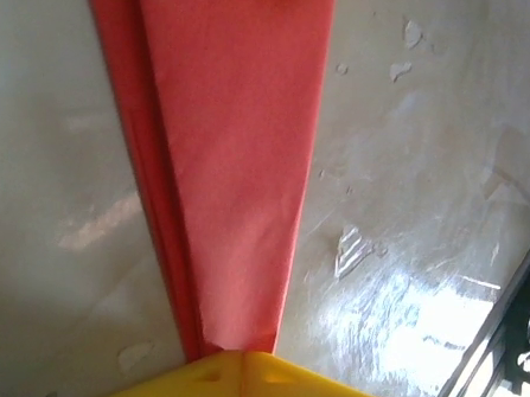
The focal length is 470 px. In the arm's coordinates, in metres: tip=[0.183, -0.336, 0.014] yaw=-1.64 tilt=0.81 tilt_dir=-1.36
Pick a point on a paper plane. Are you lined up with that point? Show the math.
Paper plane: at (222, 130)
Where the gripper would land if lowered vertically: (233, 370)
Error right in the picture ≈ -0.004 m
Error up in the picture ≈ 0.049 m
Picture right, in the arm's axes = (cos(yaw), sin(yaw)) = (cos(-1.64), sin(-1.64)) = (-0.069, -0.998)
Picture up, in the arm's axes = (-sin(yaw), cos(yaw)) = (0.998, -0.069)
Move = error right · picture right + error up · picture up = -0.004 · (-0.069, -0.998) + 0.049 · (0.998, -0.069) = (0.049, 0.001) m
Target = tip + move = (0.183, -0.336) + (0.049, 0.001) = (0.232, -0.335) m
Distance to move = √(0.049² + 0.001²) = 0.049 m
Lined up (within 0.02 m)? 0.049 ≥ 0.02, so no
